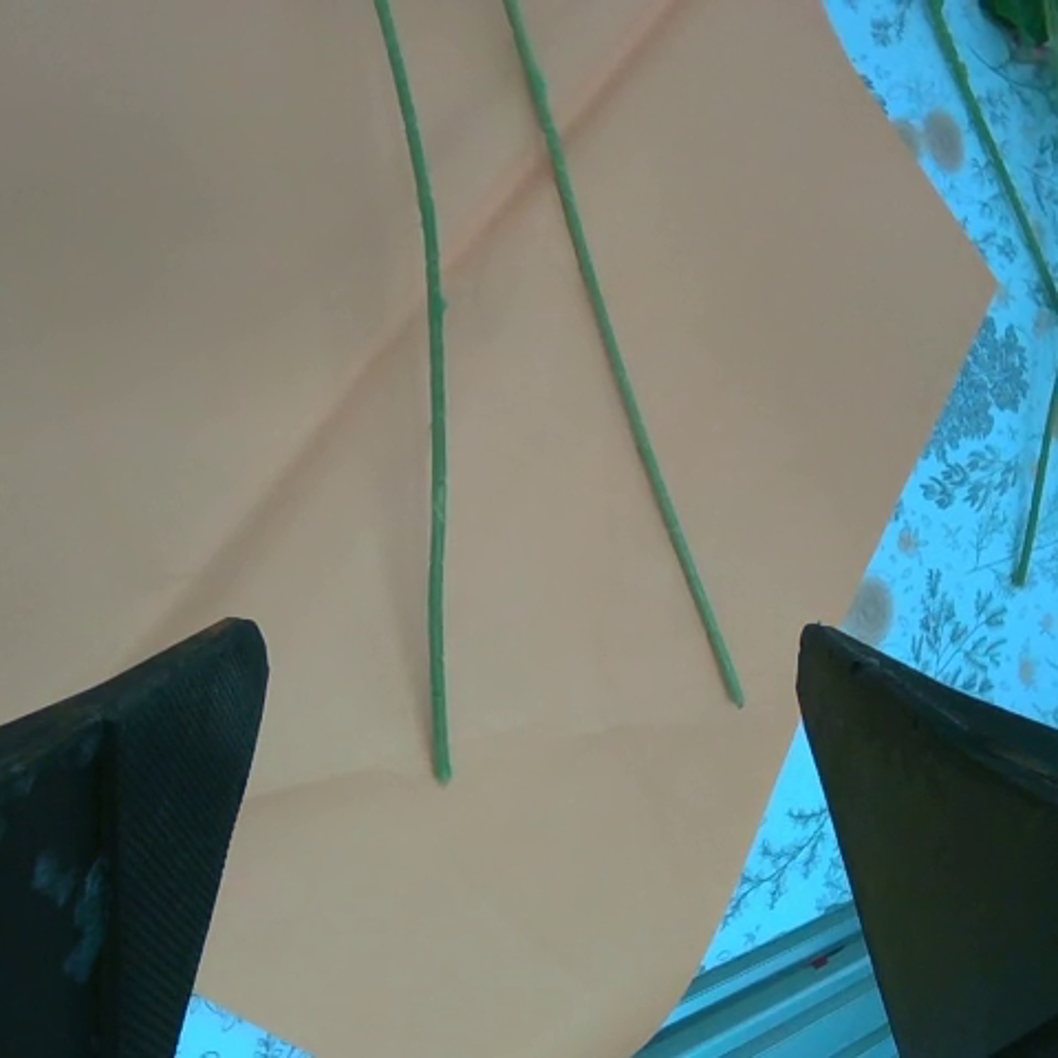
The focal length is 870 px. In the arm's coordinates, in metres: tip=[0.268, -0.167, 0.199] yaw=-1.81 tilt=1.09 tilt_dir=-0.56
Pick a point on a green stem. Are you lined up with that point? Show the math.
Green stem: pixel (424, 203)
Spot straight below the gripper: (262, 641)
Gap right in the picture ≈ 0.054 m
Gap up in the picture ≈ 0.178 m
Picture right, in the arm's axes = (cos(yaw), sin(yaw)) = (cos(-1.81), sin(-1.81)) = (-0.237, -0.972)
Picture up, in the arm's axes = (-sin(yaw), cos(yaw)) = (0.972, -0.237)
Move = gap right × picture right + gap up × picture up = 0.054 × (-0.237, -0.972) + 0.178 × (0.972, -0.237) = (0.160, -0.095) m
Target = tip + move = (0.268, -0.167) + (0.160, -0.095) = (0.428, -0.262) m
Length of the move = √(0.160² + (-0.095)²) = 0.186 m
Lined up (within 0.02 m)? 0.186 ≥ 0.02, so no
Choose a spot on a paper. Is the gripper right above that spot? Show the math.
Paper: pixel (124, 329)
Spot straight below the gripper: (262, 641)
Gap right in the picture ≈ -0.053 m
Gap up in the picture ≈ 0.106 m
Picture right, in the arm's axes = (cos(yaw), sin(yaw)) = (cos(-1.81), sin(-1.81)) = (-0.237, -0.972)
Picture up, in the arm's axes = (-sin(yaw), cos(yaw)) = (0.972, -0.237)
Move = gap right × picture right + gap up × picture up = -0.053 × (-0.237, -0.972) + 0.106 × (0.972, -0.237) = (0.116, 0.026) m
Target = tip + move = (0.268, -0.167) + (0.116, 0.026) = (0.384, -0.141) m
Length of the move = √(0.116² + 0.026²) = 0.119 m
Lined up (within 0.02 m)? 0.119 ≥ 0.02, so no
